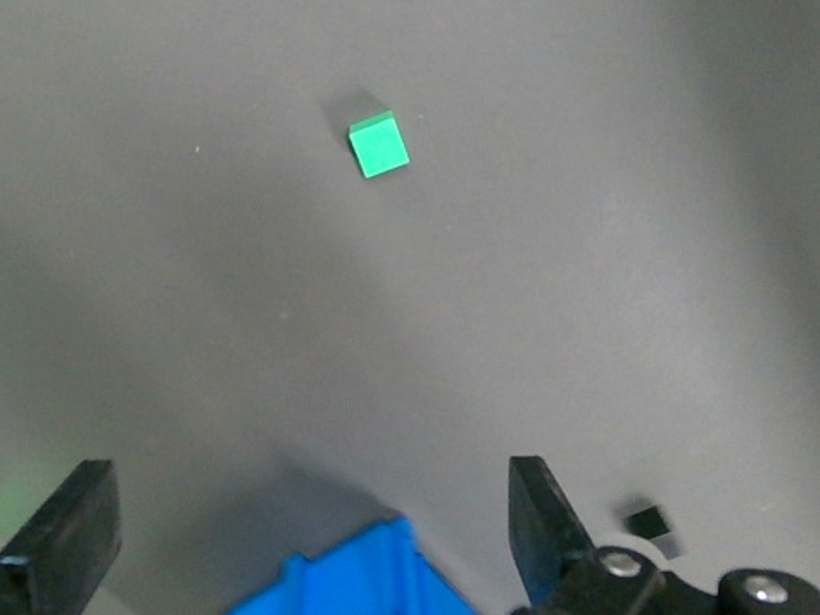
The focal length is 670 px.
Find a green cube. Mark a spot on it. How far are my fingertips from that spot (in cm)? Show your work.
Where the fingertips would meet: pixel (315, 502), depth ≈ 16.4 cm
Green cube: pixel (377, 137), depth ≈ 51.6 cm
Forward = object depth − fingertip depth = 51.6 − 16.4 = 35.2 cm
Right of the fingertips ≈ 2.5 cm
Down from the fingertips ≈ -14.8 cm
Distance = √(forward² + right² + down²) = √(35.2² + 2.5² + (-14.8)²) = 38.3 cm
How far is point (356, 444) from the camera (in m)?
0.632
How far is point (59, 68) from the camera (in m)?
0.508
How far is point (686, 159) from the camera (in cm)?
53.5
